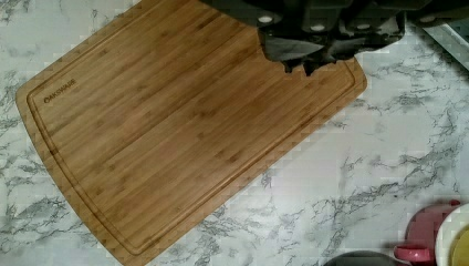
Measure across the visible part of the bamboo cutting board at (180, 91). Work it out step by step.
Physical size ≈ 29.5 cm
Endpoints: (121, 16), (250, 180)
Apparent size = √((250 - 121)² + (180 - 16)²) = 209 px
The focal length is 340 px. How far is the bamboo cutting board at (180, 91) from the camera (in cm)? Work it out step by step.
Distance = focal length · physical size / apparent size = 340 · 29.5 / 209 = 48.0 cm
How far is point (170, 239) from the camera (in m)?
0.432
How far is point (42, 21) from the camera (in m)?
0.497
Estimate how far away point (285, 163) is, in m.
0.457
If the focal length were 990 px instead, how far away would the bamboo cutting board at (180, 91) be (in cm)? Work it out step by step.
Distance = focal length · physical size / apparent size = 990 · 29.5 / 209 = 139.7 cm
